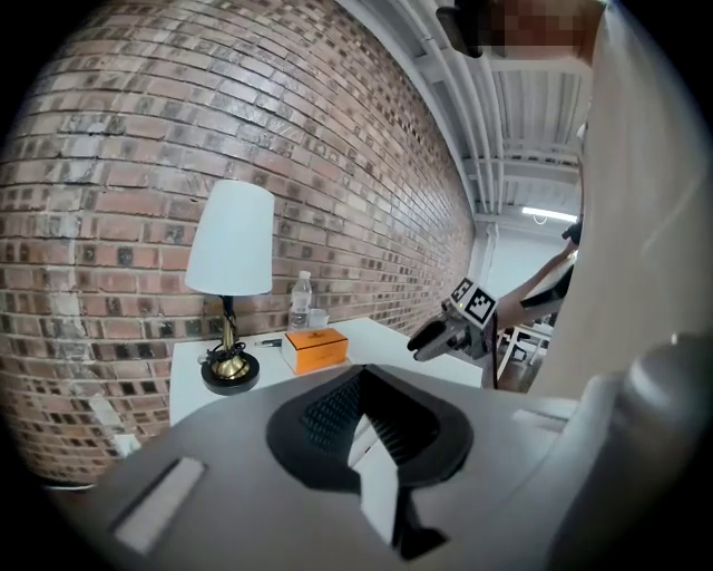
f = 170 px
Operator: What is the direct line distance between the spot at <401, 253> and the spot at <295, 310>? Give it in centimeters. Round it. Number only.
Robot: 79
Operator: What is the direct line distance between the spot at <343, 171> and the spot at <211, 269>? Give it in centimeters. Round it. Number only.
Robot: 60
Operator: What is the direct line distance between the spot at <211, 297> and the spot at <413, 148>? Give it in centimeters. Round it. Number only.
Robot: 134
